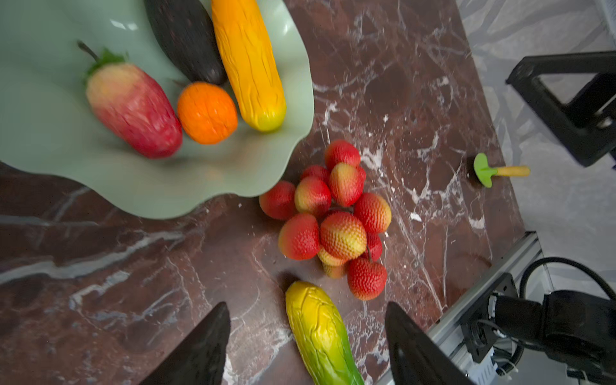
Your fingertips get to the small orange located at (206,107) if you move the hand 3.2 inches left, 2.6 inches up and 5.1 inches forward.
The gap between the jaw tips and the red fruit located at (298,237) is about 3.4 inches.
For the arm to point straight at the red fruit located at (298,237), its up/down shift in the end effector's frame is 1.0 inches down.
